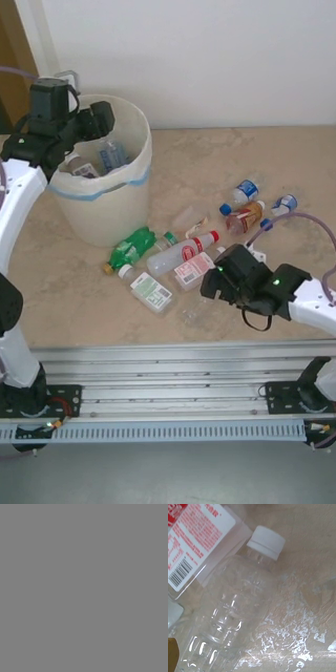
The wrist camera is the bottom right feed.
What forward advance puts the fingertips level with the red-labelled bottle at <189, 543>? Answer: 3.5 inches
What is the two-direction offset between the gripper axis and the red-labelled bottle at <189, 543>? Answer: left 2.7 inches and up 1.6 inches
